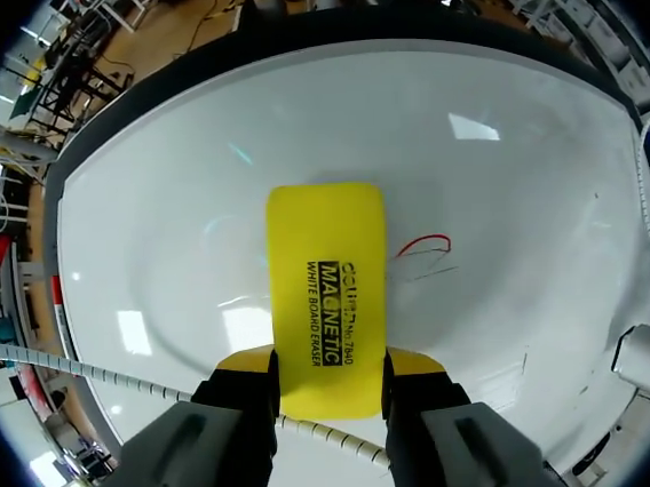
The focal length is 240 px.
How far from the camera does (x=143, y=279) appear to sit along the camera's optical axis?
0.449 ft

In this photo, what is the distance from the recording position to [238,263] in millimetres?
129

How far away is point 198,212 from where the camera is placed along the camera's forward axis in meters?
0.133

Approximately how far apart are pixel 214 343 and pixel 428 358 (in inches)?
4.75

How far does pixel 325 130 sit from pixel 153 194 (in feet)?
0.412

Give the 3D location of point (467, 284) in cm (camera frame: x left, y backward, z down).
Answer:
(-7.9, -11.5, 2.2)

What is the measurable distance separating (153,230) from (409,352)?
17.0 cm

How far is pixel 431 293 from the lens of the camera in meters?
0.118

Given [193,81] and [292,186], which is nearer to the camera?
[292,186]

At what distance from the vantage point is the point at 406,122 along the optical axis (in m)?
0.121

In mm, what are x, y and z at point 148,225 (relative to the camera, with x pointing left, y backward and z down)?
(125, -137, -13)

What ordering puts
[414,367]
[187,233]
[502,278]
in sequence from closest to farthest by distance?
[414,367], [502,278], [187,233]

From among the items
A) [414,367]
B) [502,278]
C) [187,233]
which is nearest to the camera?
[414,367]

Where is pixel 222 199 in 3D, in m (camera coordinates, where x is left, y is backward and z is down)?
(0.060, -0.131, -0.026)

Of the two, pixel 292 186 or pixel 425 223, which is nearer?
pixel 292 186

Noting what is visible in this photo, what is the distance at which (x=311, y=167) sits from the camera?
0.413 ft

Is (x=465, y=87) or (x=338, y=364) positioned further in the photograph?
(x=465, y=87)

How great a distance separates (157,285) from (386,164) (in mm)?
165

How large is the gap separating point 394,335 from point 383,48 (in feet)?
0.606

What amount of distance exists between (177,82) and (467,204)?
0.234 metres

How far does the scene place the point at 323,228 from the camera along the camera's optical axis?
91 mm

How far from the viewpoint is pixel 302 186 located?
0.306 ft

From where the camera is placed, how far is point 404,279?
11.9 centimetres
